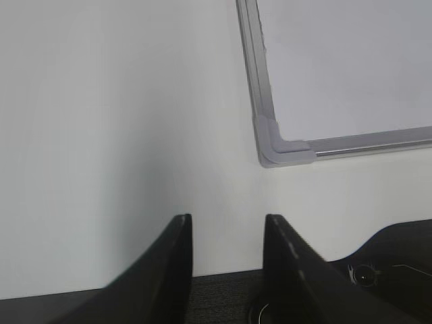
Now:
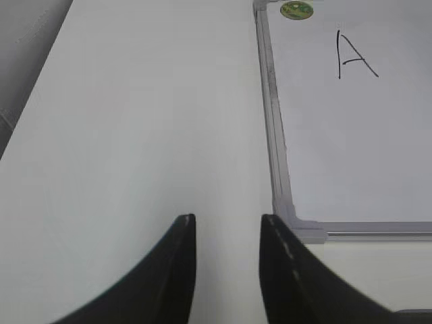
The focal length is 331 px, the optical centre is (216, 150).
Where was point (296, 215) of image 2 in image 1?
[280, 135]
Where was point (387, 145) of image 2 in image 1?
[389, 32]
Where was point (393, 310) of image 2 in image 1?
[385, 226]
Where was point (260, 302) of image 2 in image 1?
[244, 233]
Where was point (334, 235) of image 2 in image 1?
[323, 153]
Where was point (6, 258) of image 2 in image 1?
out of view
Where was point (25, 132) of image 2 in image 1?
out of view
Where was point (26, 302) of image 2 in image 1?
out of view
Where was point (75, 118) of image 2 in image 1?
out of view
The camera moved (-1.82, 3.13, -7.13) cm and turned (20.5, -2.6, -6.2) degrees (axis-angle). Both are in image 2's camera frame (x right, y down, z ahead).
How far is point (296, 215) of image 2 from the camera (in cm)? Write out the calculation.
Same point in image 1: (280, 135)
Lens distortion: small
Corrected for the turn = (280, 135) rotated by (-20.5, 2.6, 6.2) degrees = (294, 266)
Shift in y = 266 - 215 = 51 px
Pixels from centre = 266 - 150 = 116 px
Depth = (focal length * move down - pixels from centre * move ahead) / shift = (331 * 3.13 - 116 * (-7.13)) / 51 = (1036.03 - (-827.08)) / 51 = 1863.11 / 51 = 36.5 cm
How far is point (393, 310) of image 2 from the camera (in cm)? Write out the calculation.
Same point in image 1: (385, 226)
Lens distortion: small
Corrected for the turn = (385, 226) rotated by (-20.5, 2.6, 6.2) degrees = (419, 397)
Shift in y = 397 - 310 = 87 px
Pixels from centre = 397 - 150 = 247 px
Depth = (focal length * move down - pixels from centre * move ahead) / shift = (331 * 3.13 - 247 * (-7.13)) / 87 = (1036.03 - (-1761.11)) / 87 = 2797.14 / 87 = 32.2 cm
